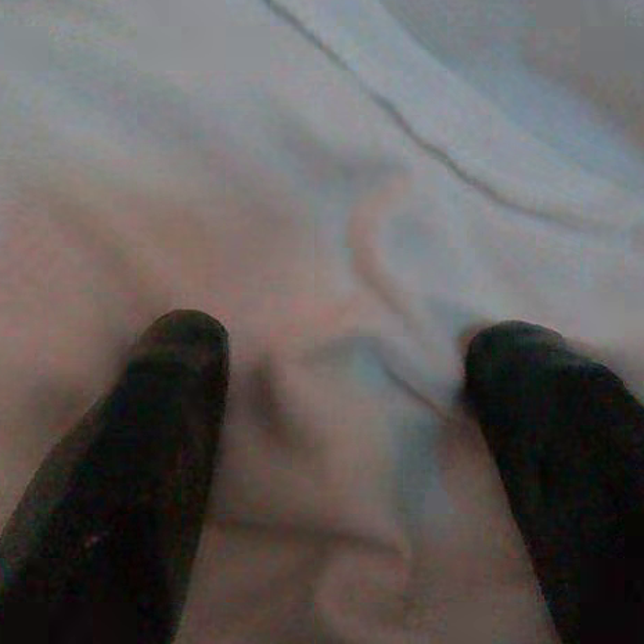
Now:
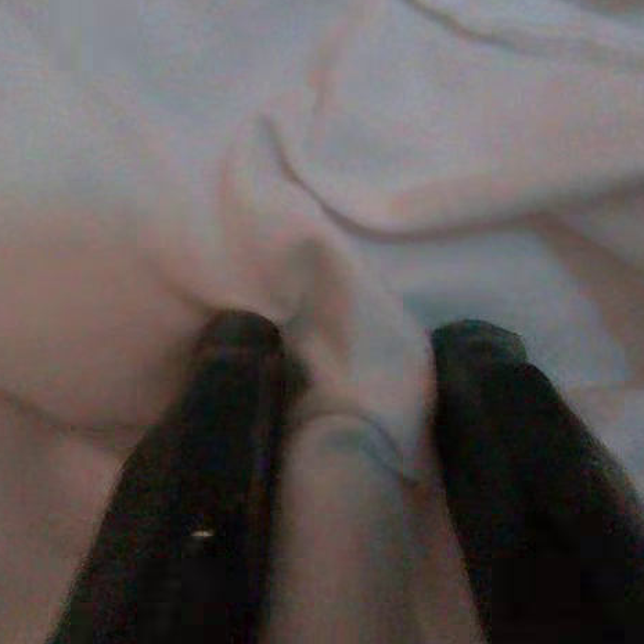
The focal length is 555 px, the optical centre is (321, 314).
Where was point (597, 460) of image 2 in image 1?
on the gripper
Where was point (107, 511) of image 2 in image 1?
on the gripper
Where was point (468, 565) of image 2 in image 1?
on the gripper
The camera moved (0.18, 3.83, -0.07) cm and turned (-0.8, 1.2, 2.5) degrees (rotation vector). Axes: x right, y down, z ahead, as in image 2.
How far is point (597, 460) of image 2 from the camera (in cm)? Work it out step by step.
Same point in image 1: it moves with the camera, so can't triangulate
Depth ≈ 6.1 cm
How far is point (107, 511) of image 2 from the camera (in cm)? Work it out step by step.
Same point in image 1: it moves with the camera, so can't triangulate
Depth ≈ 6.1 cm
